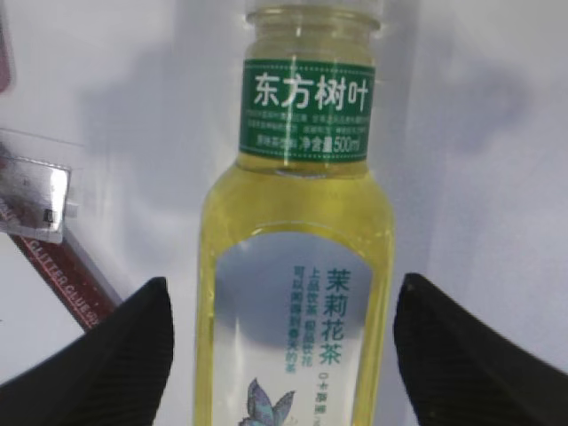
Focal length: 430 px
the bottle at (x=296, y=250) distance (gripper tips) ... 1.3 centimetres
